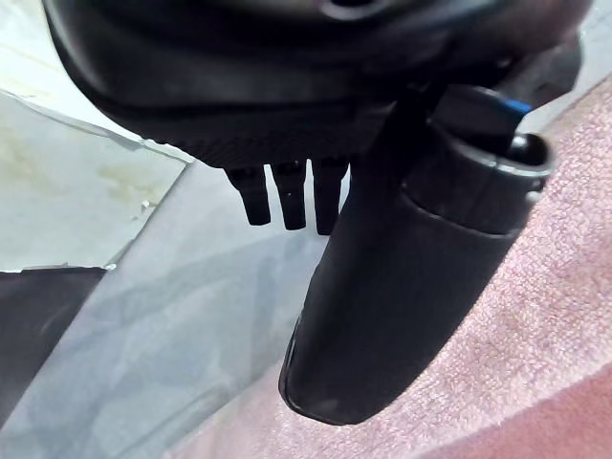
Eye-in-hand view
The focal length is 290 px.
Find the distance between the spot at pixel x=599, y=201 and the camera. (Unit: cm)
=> Relative to the camera, the spot at pixel x=599, y=201 sits at a depth of 11.5 centimeters.
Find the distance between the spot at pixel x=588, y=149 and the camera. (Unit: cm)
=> Relative to the camera, the spot at pixel x=588, y=149 sits at a depth of 12.4 centimeters.
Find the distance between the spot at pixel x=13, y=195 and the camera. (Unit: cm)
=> Relative to the camera, the spot at pixel x=13, y=195 sits at a depth of 19.3 centimeters.
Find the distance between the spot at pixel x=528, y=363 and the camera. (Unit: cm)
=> Relative to the camera, the spot at pixel x=528, y=363 sits at a depth of 11.7 centimeters.
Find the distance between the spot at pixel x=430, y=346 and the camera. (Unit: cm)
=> Relative to the camera, the spot at pixel x=430, y=346 sits at a depth of 6.7 centimeters.
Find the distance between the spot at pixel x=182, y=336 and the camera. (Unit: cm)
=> Relative to the camera, the spot at pixel x=182, y=336 sits at a depth of 28.8 centimeters.
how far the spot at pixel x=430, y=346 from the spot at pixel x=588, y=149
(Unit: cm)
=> The Euclidean distance from the spot at pixel x=430, y=346 to the spot at pixel x=588, y=149 measures 12.4 centimeters.
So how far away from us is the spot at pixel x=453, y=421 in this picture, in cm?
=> Looking through the camera, the spot at pixel x=453, y=421 is about 13.1 centimeters away.
